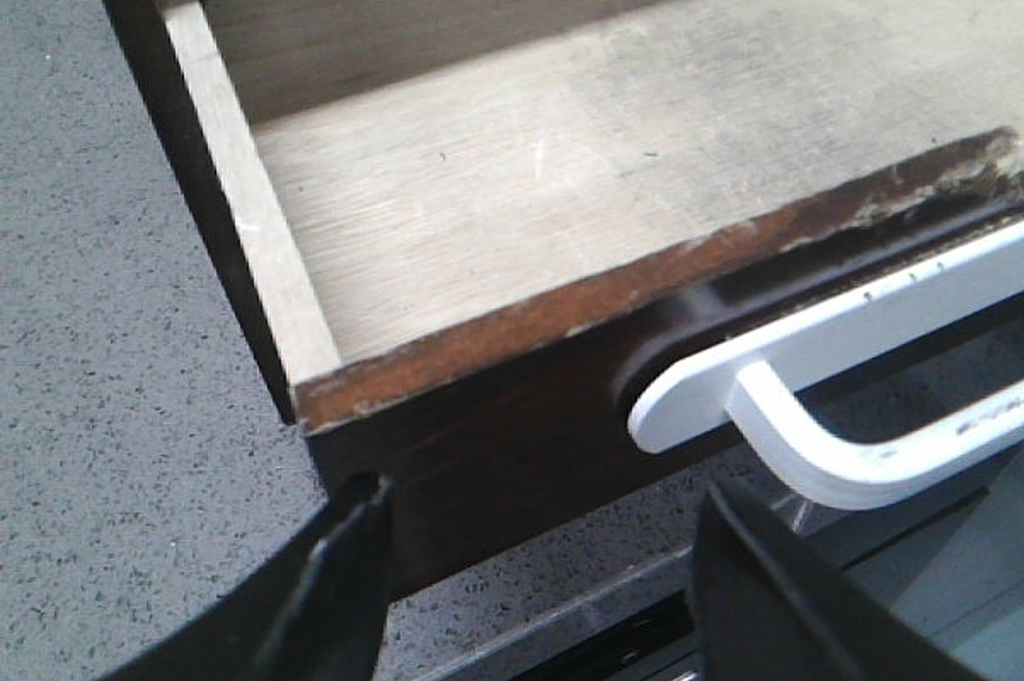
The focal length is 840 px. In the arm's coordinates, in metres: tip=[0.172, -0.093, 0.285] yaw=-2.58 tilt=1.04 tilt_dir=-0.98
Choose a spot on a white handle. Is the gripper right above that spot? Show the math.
White handle: at (839, 474)
Going straight down, the gripper lands at: (546, 679)
Error right in the picture ~ 0.051 m
Error up in the picture ~ 0.021 m
Picture right, in the arm's axes = (cos(yaw), sin(yaw)) = (cos(-2.58), sin(-2.58)) = (-0.846, -0.533)
Picture up, in the arm's axes = (-sin(yaw), cos(yaw)) = (0.533, -0.846)
Move = error right * picture right + error up * picture up = 0.051 * (-0.846, -0.533) + 0.021 * (0.533, -0.846) = (-0.032, -0.045) m
Target = tip + move = (0.172, -0.093) + (-0.032, -0.045) = (0.140, -0.138) m
Distance to move = sqrt((-0.032)**2 + (-0.045)**2) = 0.055 m
Lined up (within 0.02 m)? 0.055 >= 0.02, so no
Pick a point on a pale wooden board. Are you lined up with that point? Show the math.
Pale wooden board: at (293, 312)
Going straight down, the gripper lands at: (546, 679)
Error right in the picture ~ -0.045 m
Error up in the picture ~ 0.046 m
Picture right, in the arm's axes = (cos(yaw), sin(yaw)) = (cos(-2.58), sin(-2.58)) = (-0.846, -0.533)
Picture up, in the arm's axes = (-sin(yaw), cos(yaw)) = (0.533, -0.846)
Move = error right * picture right + error up * picture up = -0.045 * (-0.846, -0.533) + 0.046 * (0.533, -0.846) = (0.063, -0.015) m
Target = tip + move = (0.172, -0.093) + (0.063, -0.015) = (0.235, -0.108) m
Distance to move = sqrt(0.063**2 + (-0.015)**2) = 0.065 m
Lined up (within 0.02 m)? 0.065 >= 0.02, so no
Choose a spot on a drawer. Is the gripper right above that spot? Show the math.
Drawer: at (498, 164)
Going straight down, the gripper lands at: (546, 679)
Error right in the picture ~ -0.016 m
Error up in the picture ~ 0.151 m
Picture right, in the arm's axes = (cos(yaw), sin(yaw)) = (cos(-2.58), sin(-2.58)) = (-0.846, -0.533)
Picture up, in the arm's axes = (-sin(yaw), cos(yaw)) = (0.533, -0.846)
Move = error right * picture right + error up * picture up = -0.016 * (-0.846, -0.533) + 0.151 * (0.533, -0.846) = (0.094, -0.119) m
Target = tip + move = (0.172, -0.093) + (0.094, -0.119) = (0.266, -0.212) m
Distance to move = sqrt(0.094**2 + (-0.119)**2) = 0.152 m
Lined up (within 0.02 m)? 0.152 >= 0.02, so no
